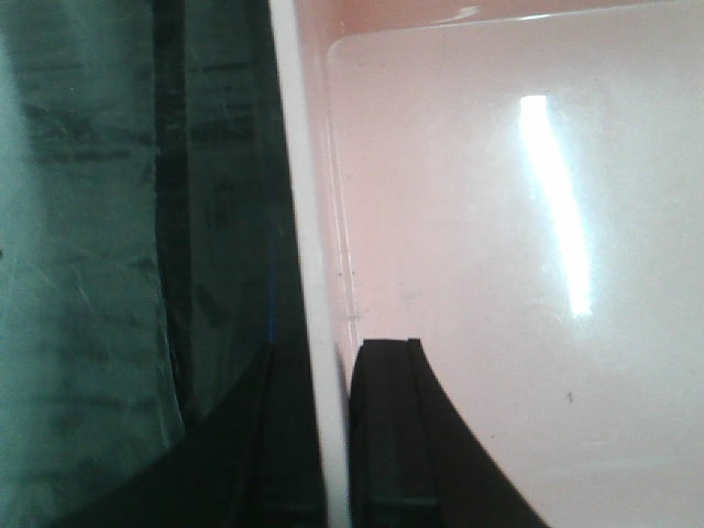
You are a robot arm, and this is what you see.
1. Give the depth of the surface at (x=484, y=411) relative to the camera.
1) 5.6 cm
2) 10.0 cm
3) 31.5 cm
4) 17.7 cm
4) 17.7 cm
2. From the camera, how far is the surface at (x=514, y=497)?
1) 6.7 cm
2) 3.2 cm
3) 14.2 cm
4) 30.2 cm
1) 6.7 cm
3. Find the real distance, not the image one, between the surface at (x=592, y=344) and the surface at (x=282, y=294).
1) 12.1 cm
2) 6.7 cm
1) 12.1 cm
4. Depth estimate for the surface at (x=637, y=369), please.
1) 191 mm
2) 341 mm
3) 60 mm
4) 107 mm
1) 191 mm
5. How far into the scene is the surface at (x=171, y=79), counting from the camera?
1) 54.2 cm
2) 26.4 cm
2) 26.4 cm
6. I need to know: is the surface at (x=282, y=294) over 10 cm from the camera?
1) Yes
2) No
1) Yes
